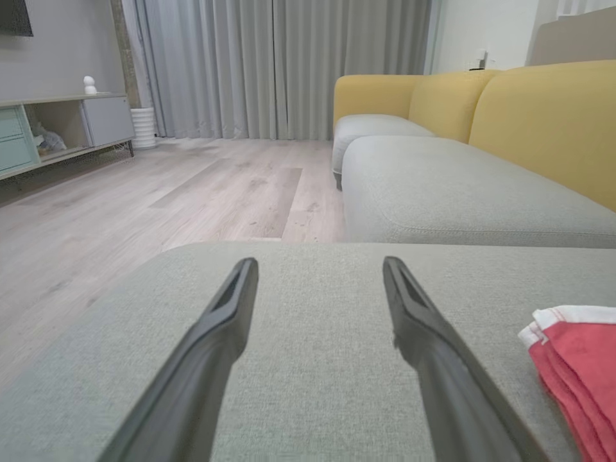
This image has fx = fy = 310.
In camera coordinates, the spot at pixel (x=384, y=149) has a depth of 115.2 cm.
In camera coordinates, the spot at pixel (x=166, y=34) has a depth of 334.0 cm.
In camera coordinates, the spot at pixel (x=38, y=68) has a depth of 214.0 cm.
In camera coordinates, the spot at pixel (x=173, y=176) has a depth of 218.4 cm.
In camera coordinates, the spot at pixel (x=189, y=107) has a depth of 361.1 cm.
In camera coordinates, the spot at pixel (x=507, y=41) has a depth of 176.0 cm.
